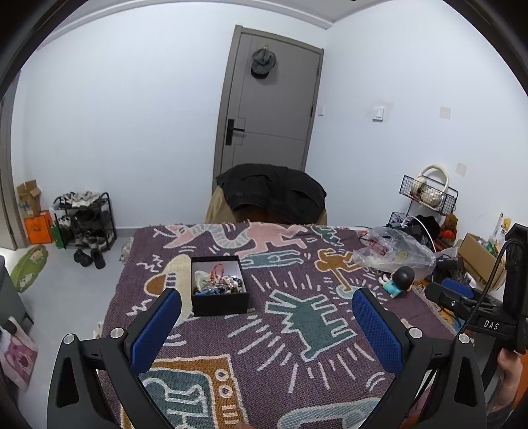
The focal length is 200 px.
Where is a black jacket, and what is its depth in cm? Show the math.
Pixel: (283, 191)
Edges: (216, 179), (324, 202)
Apparent size = sqrt((324 - 216)**2 + (202 - 179)**2) = 110 px
Real size ~ 49.0 cm
Depth = focal length * real size / apparent size = 200 * 49.0 / 110 = 89.1 cm
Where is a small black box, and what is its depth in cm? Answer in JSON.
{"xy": [224, 304], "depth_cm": 34.4}
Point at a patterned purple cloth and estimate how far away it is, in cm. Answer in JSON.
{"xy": [288, 364], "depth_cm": 28.1}
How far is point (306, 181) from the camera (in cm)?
89.8
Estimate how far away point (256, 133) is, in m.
1.664
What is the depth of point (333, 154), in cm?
150.0
